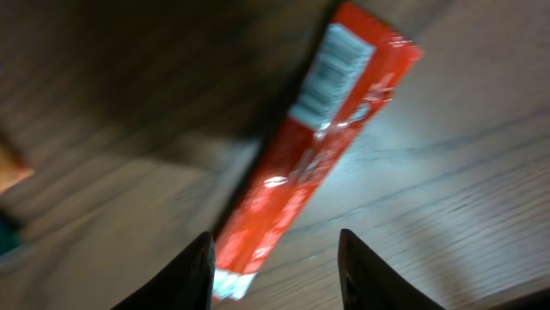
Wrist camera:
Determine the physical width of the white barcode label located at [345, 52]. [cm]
I'd put it at 1.5 cm.
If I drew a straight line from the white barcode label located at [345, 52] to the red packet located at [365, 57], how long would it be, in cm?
Around 0.7 cm.
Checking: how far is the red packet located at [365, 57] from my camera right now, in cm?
I'd estimate 9.2 cm.
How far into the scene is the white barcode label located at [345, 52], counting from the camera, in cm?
About 9.2 cm.
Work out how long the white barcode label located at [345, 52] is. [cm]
Approximately 3.3 cm.
